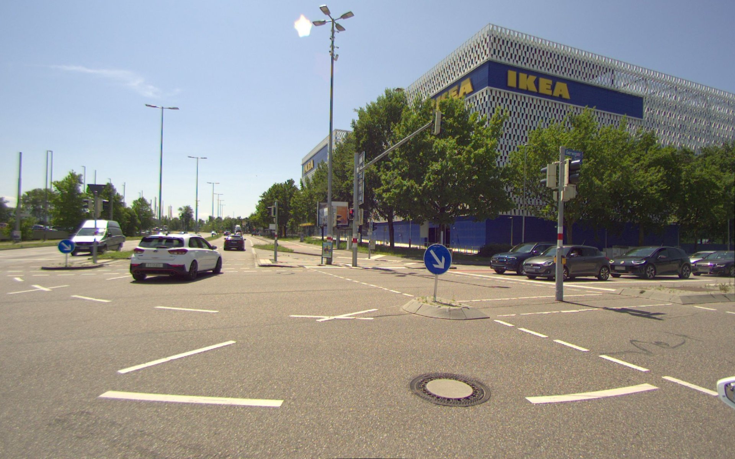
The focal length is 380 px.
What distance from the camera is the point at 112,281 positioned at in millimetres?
10832

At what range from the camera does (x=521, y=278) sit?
14.6m

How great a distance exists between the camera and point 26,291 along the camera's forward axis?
8997 millimetres

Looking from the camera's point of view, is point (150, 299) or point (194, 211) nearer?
point (150, 299)

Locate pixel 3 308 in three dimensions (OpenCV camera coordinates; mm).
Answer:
(-6678, 1325, 6854)

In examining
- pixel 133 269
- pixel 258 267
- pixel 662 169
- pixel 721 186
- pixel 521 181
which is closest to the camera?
pixel 133 269

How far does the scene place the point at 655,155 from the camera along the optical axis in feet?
115

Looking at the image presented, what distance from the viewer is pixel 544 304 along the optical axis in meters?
8.15

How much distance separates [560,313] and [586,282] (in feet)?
23.9

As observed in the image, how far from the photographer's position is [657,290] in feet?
31.0

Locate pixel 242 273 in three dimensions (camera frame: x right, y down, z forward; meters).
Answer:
(-4.72, 1.46, 13.85)

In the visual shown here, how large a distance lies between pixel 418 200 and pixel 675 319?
28995mm

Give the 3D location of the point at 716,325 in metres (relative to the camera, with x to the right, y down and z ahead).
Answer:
(6.04, 1.56, 6.57)

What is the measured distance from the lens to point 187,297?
332 inches

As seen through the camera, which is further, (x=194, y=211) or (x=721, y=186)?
(x=194, y=211)

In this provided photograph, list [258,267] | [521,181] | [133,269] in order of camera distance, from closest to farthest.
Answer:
[133,269]
[258,267]
[521,181]

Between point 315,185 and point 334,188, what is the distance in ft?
35.1

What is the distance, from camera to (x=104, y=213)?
2901 inches

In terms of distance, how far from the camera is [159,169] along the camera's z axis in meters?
33.4

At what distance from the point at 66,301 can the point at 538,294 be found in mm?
10502

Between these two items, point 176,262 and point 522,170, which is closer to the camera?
point 176,262

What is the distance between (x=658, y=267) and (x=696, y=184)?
24980mm

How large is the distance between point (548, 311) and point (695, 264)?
2020cm
